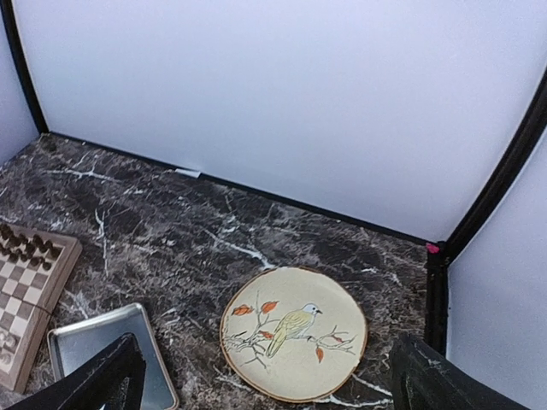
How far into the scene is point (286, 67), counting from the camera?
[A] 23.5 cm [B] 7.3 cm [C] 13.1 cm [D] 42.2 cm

D

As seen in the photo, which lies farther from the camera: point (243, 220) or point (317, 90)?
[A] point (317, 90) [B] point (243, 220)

B

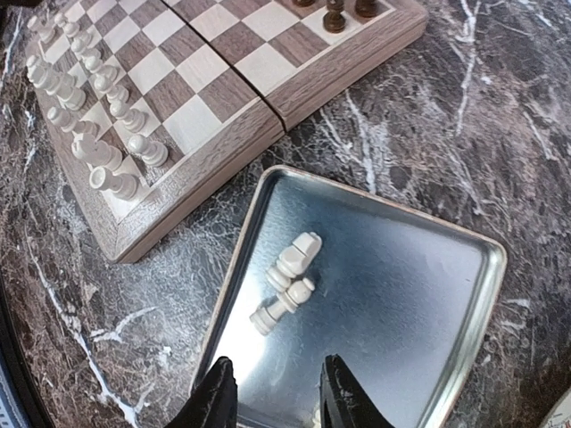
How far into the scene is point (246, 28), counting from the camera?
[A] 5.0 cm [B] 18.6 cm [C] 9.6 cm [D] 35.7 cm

B

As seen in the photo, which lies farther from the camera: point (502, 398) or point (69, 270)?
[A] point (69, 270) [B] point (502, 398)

A

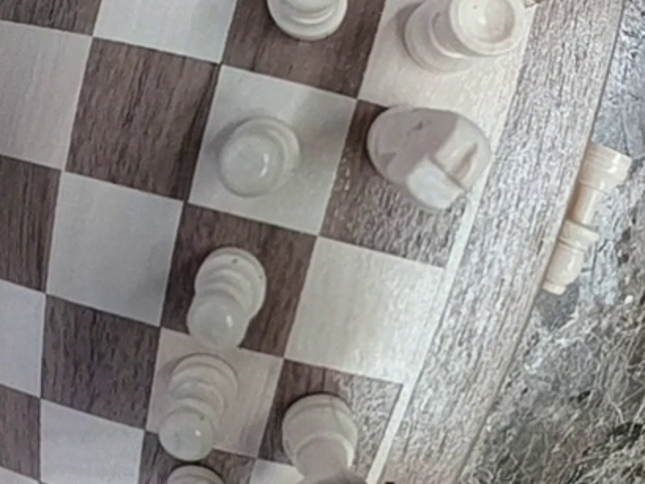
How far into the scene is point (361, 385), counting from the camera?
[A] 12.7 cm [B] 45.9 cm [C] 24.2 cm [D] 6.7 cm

A

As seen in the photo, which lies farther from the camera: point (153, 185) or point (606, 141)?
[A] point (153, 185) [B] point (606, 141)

B

